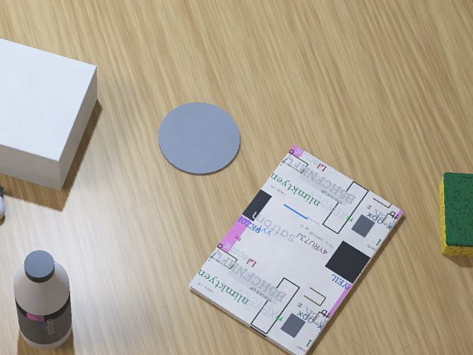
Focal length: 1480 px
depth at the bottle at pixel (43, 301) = 1.49 meters.
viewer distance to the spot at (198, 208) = 1.69 meters.
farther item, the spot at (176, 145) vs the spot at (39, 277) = The spot at (176, 145).
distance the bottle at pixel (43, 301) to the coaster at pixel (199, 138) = 0.33 meters.
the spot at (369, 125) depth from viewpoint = 1.76 meters.
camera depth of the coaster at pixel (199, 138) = 1.73 meters.
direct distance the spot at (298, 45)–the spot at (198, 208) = 0.26 meters.
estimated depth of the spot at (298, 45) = 1.81 meters.
